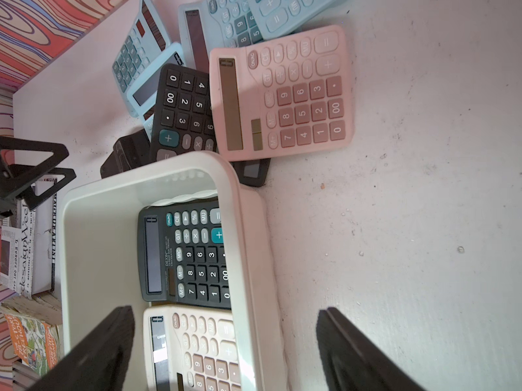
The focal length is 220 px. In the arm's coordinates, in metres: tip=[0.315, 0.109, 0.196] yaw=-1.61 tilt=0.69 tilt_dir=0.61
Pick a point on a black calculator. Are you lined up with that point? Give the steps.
Black calculator: pixel (182, 268)
Spot straight below the gripper: (301, 251)
Error right in the picture ≈ -0.142 m
Error up in the picture ≈ -0.026 m
Picture right, in the arm's axes = (cos(yaw), sin(yaw)) = (cos(-1.61), sin(-1.61)) = (-0.039, -0.999)
Picture up, in the arm's axes = (-sin(yaw), cos(yaw)) = (0.999, -0.039)
Move = error right · picture right + error up · picture up = -0.142 · (-0.039, -0.999) + (-0.026) · (0.999, -0.039) = (-0.020, 0.143) m
New position = tip + move = (0.315, 0.109) + (-0.020, 0.143) = (0.295, 0.252) m
Distance to move = √((-0.020)² + 0.143²) = 0.144 m
Lined up (within 0.02 m)? 0.144 ≥ 0.02, so no
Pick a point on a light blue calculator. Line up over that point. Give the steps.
Light blue calculator: pixel (147, 49)
Spot straight below the gripper: (301, 251)
Error right in the picture ≈ -0.229 m
Error up in the picture ≈ 0.285 m
Picture right, in the arm's axes = (cos(yaw), sin(yaw)) = (cos(-1.61), sin(-1.61)) = (-0.039, -0.999)
Picture up, in the arm's axes = (-sin(yaw), cos(yaw)) = (0.999, -0.039)
Move = error right · picture right + error up · picture up = -0.229 · (-0.039, -0.999) + 0.285 · (0.999, -0.039) = (0.294, 0.218) m
New position = tip + move = (0.315, 0.109) + (0.294, 0.218) = (0.609, 0.327) m
Distance to move = √(0.294² + 0.218²) = 0.366 m
Lined up already (within 0.02 m)? 0.366 ≥ 0.02, so no
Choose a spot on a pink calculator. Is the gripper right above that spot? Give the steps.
Pink calculator: pixel (280, 83)
Spot straight below the gripper: (301, 251)
Error right in the picture ≈ -0.014 m
Error up in the picture ≈ 0.176 m
Picture right, in the arm's axes = (cos(yaw), sin(yaw)) = (cos(-1.61), sin(-1.61)) = (-0.039, -0.999)
Picture up, in the arm's axes = (-sin(yaw), cos(yaw)) = (0.999, -0.039)
Move = error right · picture right + error up · picture up = -0.014 · (-0.039, -0.999) + 0.176 · (0.999, -0.039) = (0.176, 0.007) m
New position = tip + move = (0.315, 0.109) + (0.176, 0.007) = (0.491, 0.116) m
Distance to move = √(0.176² + 0.007²) = 0.176 m
Lined up (within 0.02 m)? 0.176 ≥ 0.02, so no
